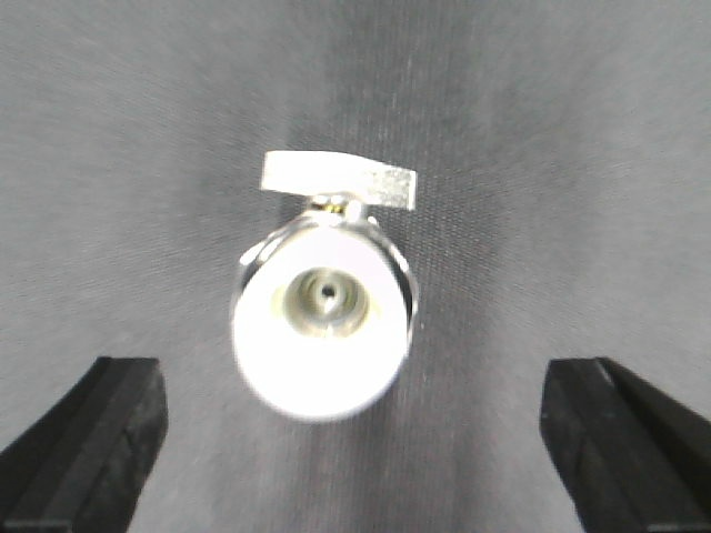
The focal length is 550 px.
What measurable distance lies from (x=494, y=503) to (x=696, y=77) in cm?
18.8

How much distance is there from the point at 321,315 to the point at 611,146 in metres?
0.13

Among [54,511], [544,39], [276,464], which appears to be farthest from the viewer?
[276,464]

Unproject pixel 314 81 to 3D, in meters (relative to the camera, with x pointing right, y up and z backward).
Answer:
(-0.015, 0.065, -0.213)

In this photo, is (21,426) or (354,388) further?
(21,426)

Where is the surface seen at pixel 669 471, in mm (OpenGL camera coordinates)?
(45, -32, -79)

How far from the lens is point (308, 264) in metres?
0.17

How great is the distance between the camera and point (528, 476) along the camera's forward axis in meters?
0.23

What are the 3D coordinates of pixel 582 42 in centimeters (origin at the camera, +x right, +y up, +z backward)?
(8.7, 7.9, -21.1)

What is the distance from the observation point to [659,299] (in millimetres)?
222

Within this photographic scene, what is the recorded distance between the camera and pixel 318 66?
21.2cm

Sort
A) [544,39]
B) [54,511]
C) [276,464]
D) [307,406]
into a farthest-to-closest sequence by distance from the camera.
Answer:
[276,464], [544,39], [307,406], [54,511]

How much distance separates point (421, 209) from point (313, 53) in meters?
0.07

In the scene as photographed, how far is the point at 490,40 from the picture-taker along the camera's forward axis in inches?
8.30

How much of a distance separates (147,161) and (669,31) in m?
0.21

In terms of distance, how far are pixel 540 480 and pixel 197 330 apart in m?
0.15

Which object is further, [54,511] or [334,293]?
[334,293]

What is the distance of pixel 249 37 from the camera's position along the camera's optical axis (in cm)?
21.2

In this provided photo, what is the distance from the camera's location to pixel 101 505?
3.20 inches

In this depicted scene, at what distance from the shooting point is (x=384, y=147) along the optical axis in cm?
21.5

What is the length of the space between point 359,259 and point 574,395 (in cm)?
8.0

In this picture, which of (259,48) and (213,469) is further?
(213,469)

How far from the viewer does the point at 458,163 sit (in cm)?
21.5
